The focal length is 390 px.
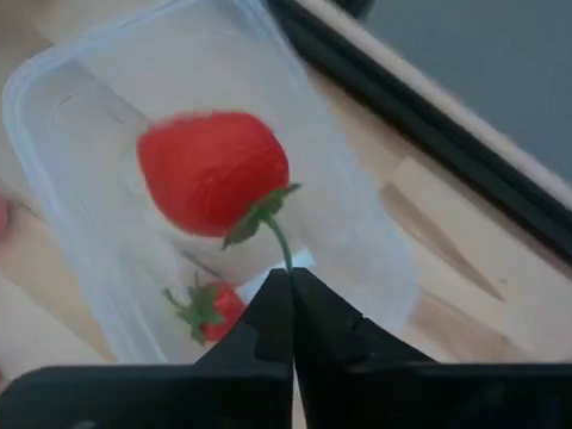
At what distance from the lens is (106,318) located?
223mm

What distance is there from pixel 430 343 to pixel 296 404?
0.306ft

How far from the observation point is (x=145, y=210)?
23.4cm

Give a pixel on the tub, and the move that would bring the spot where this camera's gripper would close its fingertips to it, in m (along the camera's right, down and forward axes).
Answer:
[333,215], offset (0.029, -0.019, 0.142)

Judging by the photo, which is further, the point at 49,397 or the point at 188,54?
the point at 188,54

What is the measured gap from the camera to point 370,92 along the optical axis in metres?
0.256

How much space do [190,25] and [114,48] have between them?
0.052 m

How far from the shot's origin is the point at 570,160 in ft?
4.056

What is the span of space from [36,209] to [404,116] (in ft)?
0.788

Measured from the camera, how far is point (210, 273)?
235mm

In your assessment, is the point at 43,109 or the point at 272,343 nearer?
the point at 272,343

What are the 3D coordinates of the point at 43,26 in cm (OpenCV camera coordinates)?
(-16.1, -12.5, 24.0)

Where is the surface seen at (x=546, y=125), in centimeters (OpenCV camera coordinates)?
(78.7, -27.0, 124.1)

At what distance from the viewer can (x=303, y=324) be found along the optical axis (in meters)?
0.082

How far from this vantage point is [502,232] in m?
0.269

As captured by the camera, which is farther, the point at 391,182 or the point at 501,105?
the point at 501,105

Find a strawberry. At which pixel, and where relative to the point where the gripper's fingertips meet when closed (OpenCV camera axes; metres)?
(212, 171), offset (-0.023, -0.032, 0.006)

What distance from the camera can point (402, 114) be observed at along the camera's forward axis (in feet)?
0.838

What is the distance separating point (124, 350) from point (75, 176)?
0.112 metres
